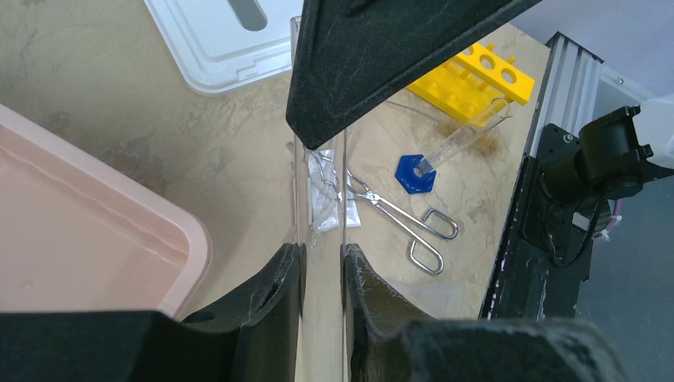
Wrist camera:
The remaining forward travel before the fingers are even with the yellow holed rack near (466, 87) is 36.5 cm.
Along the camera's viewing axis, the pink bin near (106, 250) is 32.6 cm out.
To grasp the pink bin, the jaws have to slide left.
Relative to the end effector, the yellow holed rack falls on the right.
